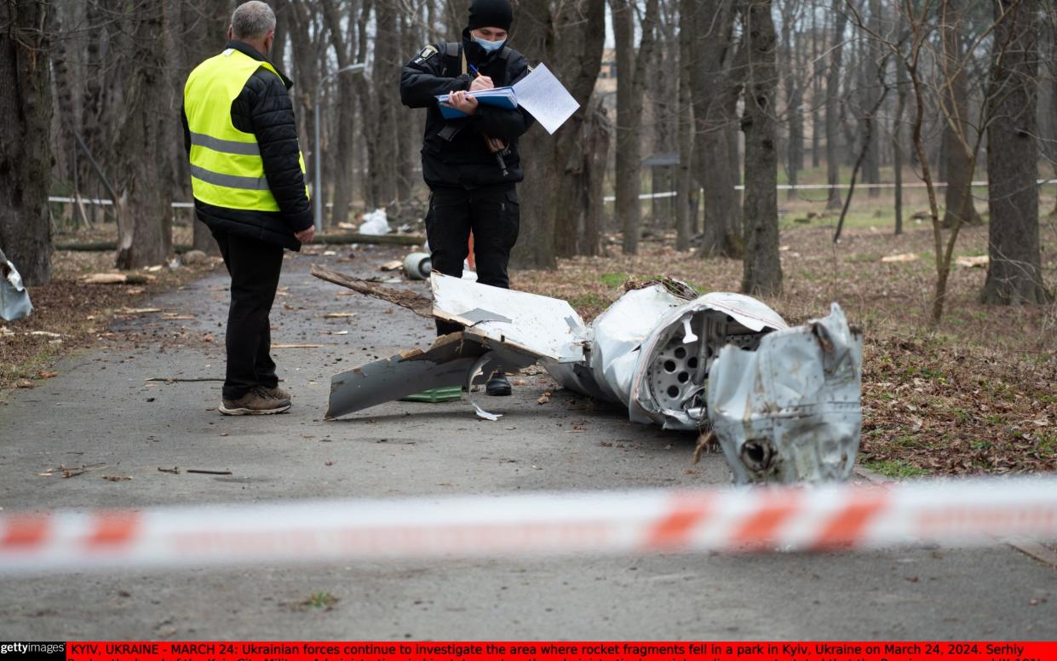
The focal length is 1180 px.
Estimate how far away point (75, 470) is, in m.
5.199
